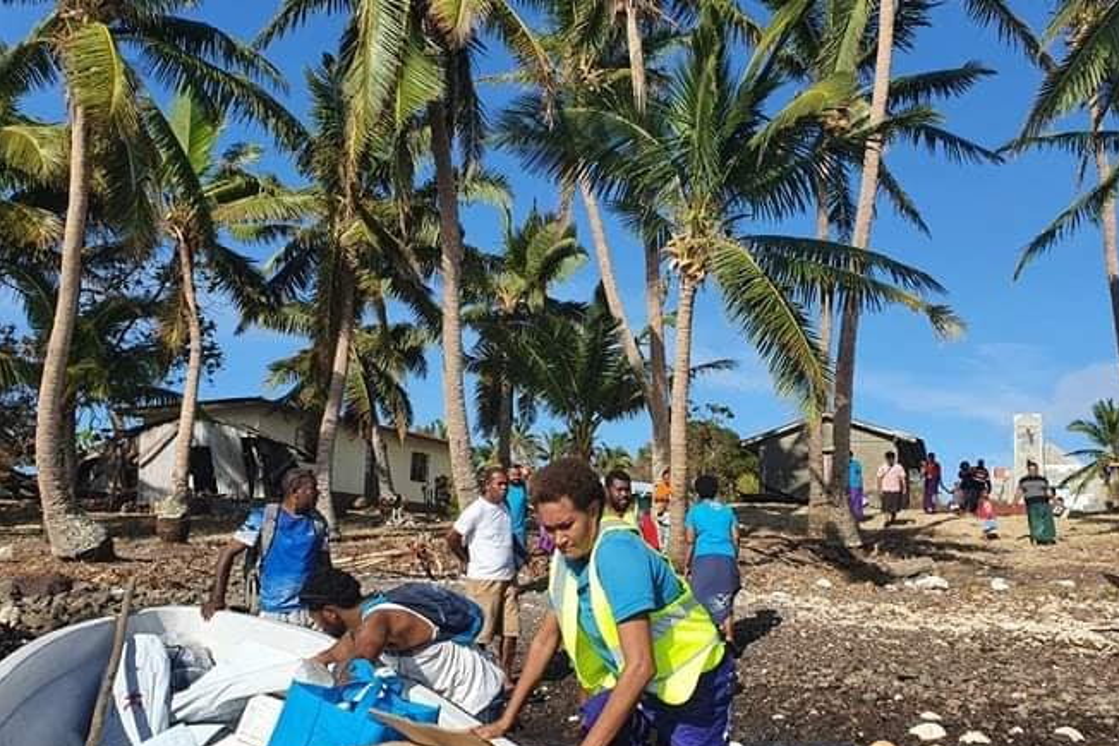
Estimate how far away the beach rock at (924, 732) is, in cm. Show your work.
Opposite edges: (907, 732), (945, 731)
Real size ≈ 30.4 cm
Size in pixels = √((945 - 907)² + (732 - 731)²) = 38 px
Focal length ≈ 1030 px
Distance = focal length · real size / size in pixels = 1030 · 30.4 / 38 = 824.0 cm
